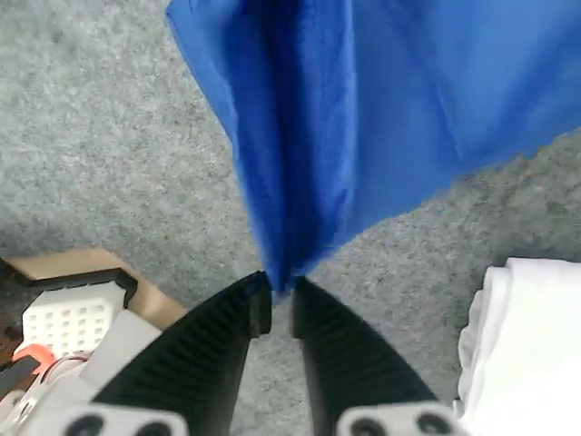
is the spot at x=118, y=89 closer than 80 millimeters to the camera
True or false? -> False
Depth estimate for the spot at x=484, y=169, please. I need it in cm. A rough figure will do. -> 19 centimeters
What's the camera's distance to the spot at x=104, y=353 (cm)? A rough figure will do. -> 22 centimeters
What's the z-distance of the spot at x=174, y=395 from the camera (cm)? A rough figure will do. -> 8 centimeters
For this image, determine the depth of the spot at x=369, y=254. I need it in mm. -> 217 millimeters
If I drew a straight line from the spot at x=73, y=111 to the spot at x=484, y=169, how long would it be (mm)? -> 191 millimeters
